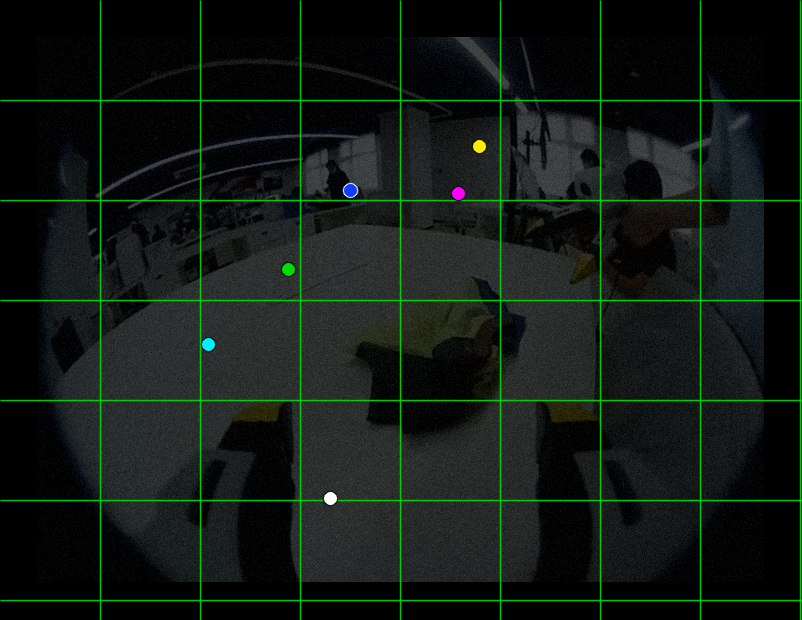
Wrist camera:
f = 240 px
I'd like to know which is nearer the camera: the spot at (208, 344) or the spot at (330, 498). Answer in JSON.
{"answer": "spot at (330, 498)"}

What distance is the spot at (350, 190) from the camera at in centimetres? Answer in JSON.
{"answer_cm": 408}

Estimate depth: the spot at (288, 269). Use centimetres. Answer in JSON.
{"answer_cm": 66}

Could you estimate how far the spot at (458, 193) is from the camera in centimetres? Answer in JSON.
{"answer_cm": 476}

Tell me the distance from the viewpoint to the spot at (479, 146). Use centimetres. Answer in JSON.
{"answer_cm": 410}

